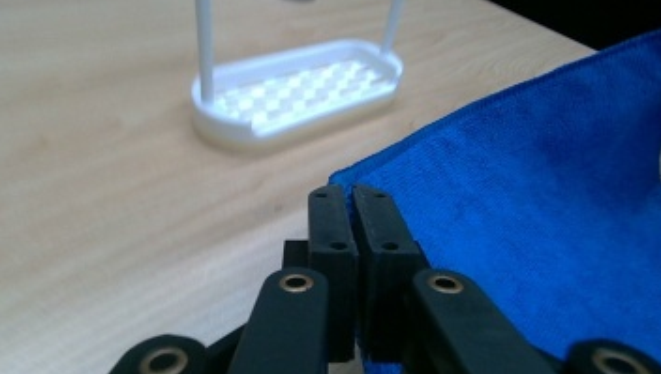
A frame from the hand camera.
When the spot at [115, 222] and the spot at [115, 314] are compared by distance to the camera, the closer is the spot at [115, 314].
With the spot at [57, 363] set to zero depth, the spot at [154, 183] sits at 0.076 m.
From where the picture was taken, the spot at [648, 262] is about 0.229 m away.
From the viewpoint of this photo, the spot at [583, 79] is 0.221 m away.
From the viewpoint of this photo, the spot at [596, 297] is 0.208 m away.
